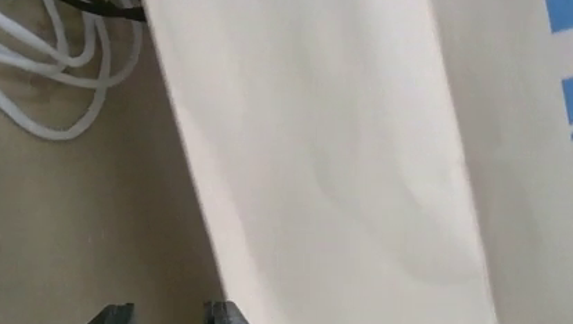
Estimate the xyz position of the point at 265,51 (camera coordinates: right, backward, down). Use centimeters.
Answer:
(-0.7, -17.2, -3.1)

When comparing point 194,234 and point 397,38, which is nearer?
point 397,38

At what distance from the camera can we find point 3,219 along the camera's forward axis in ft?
0.742

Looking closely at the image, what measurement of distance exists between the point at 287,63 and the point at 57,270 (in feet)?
0.457

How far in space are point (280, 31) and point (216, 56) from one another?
0.019 m

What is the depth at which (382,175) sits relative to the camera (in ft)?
0.570

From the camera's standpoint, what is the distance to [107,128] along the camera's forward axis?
279 mm

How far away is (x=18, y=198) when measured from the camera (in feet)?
0.766

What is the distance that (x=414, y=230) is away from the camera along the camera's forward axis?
17.5cm

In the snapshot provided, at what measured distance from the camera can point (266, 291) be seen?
0.588 ft

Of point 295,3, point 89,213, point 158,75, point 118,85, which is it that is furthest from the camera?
point 158,75

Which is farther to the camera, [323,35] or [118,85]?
[118,85]

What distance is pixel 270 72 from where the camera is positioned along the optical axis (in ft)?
0.566

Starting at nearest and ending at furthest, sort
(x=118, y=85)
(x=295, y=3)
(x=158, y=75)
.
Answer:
(x=295, y=3) → (x=118, y=85) → (x=158, y=75)

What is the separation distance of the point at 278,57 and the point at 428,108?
44 mm

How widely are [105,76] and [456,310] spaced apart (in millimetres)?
190

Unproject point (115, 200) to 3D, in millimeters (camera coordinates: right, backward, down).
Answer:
(-81, -273, 18)

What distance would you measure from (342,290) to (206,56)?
0.259ft

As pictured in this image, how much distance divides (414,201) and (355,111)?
0.100 ft

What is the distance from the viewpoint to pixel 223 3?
17.0cm

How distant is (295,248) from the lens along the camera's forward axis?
7.00 inches

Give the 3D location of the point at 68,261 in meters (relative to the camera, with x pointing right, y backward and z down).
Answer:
(-0.094, -0.245, 0.043)

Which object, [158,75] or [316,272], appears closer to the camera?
[316,272]
